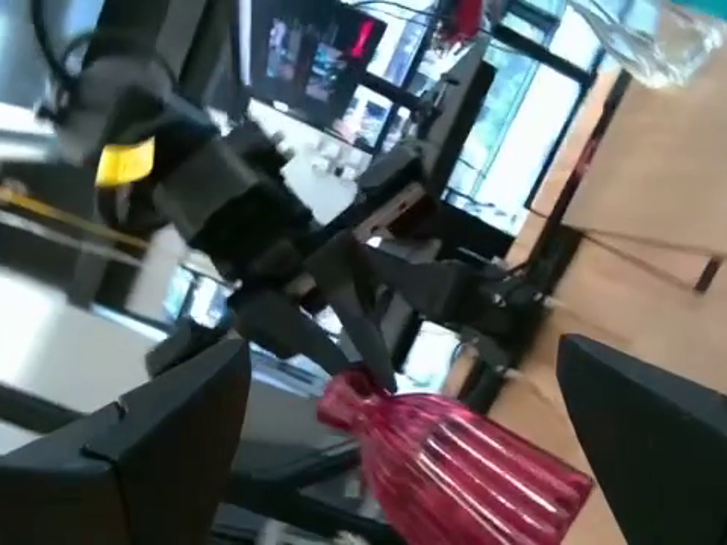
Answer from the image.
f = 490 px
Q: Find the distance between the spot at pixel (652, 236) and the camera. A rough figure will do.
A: ~12 inches
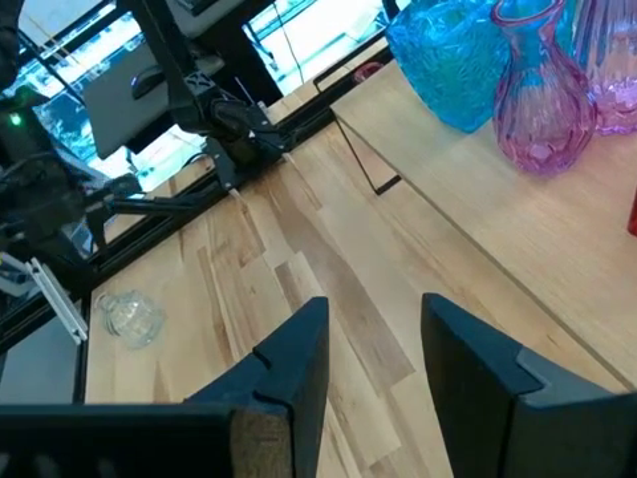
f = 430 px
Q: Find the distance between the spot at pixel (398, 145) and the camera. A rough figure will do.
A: ~15 inches
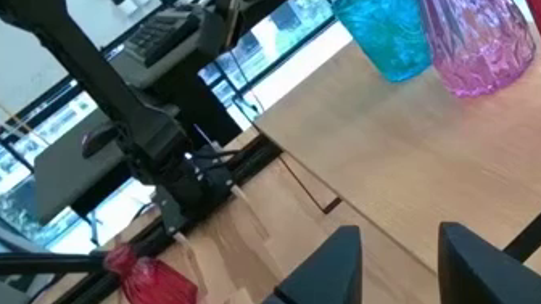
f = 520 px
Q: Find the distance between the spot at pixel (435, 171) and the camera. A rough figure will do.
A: ~12 inches
